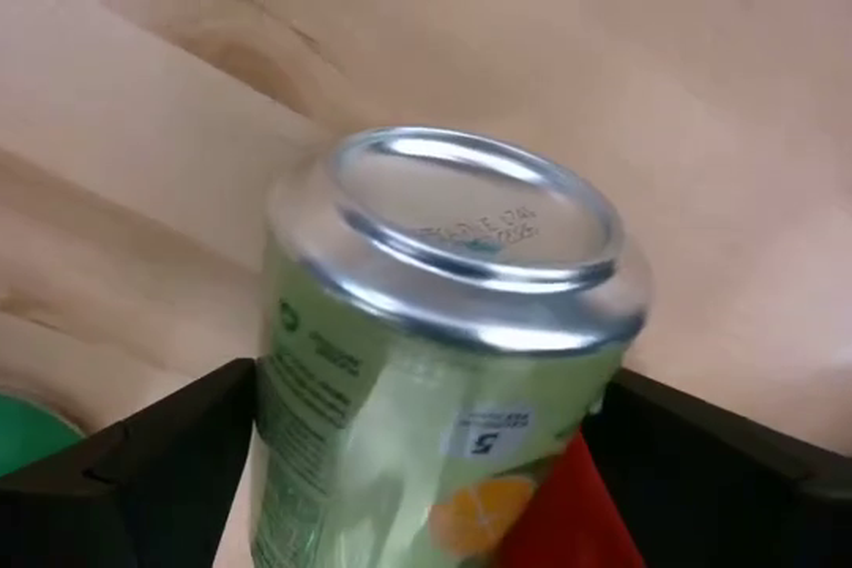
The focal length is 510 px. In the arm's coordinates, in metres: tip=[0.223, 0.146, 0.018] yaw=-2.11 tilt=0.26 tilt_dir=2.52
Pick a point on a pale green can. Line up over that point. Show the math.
Pale green can: pixel (423, 363)
Going straight down, the gripper lands at: (422, 374)
Offset right in the picture ≈ -0.002 m
Offset up in the picture ≈ 0.023 m
Picture right, in the arm's axes = (cos(yaw), sin(yaw)) = (cos(-2.11), sin(-2.11)) = (-0.513, -0.858)
Picture up, in the arm's axes = (-sin(yaw), cos(yaw)) = (0.858, -0.513)
Move = offset right × picture right + offset up × picture up = -0.002 × (-0.513, -0.858) + 0.023 × (0.858, -0.513) = (0.021, -0.010) m
New position = tip + move = (0.223, 0.146) + (0.021, -0.010) = (0.244, 0.136) m
Distance to move = √(0.021² + (-0.010)²) = 0.023 m
Already lined up (within 0.02 m)? 0.023 ≥ 0.02, so no
